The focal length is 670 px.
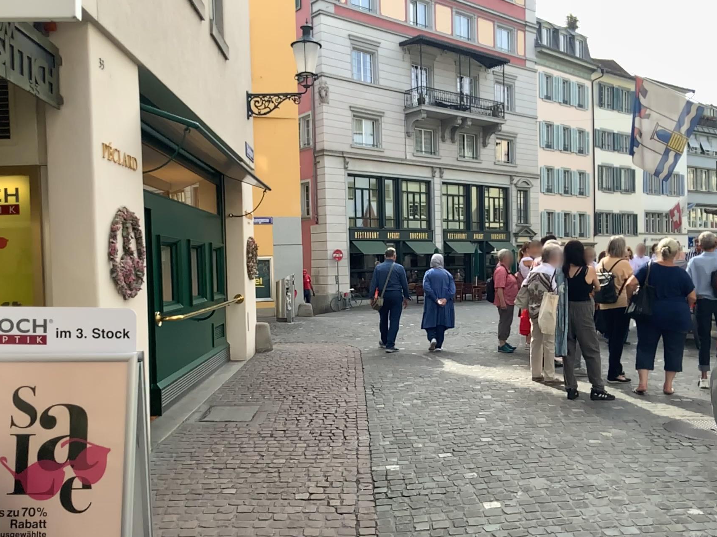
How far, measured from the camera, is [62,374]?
8.67 ft

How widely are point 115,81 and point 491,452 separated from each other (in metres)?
3.74

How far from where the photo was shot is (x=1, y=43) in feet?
11.4

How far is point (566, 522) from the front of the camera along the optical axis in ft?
11.7

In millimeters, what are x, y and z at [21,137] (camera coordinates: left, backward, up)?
(2204, -4342, 854)

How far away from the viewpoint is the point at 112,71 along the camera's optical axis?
15.0 feet

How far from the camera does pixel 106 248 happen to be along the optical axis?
4.46m

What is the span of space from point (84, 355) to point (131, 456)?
44 centimetres

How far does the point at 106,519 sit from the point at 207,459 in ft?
7.78

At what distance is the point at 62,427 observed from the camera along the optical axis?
2619mm

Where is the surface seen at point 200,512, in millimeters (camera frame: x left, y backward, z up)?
(925, -3875, -1436)

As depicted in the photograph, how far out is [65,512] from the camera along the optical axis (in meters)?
2.57

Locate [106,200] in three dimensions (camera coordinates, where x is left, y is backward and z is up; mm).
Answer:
(1713, -4515, 460)

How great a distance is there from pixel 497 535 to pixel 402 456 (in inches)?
59.5

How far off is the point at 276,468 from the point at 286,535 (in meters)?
1.11

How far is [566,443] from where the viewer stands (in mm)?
4951

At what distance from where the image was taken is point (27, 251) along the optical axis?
4330mm
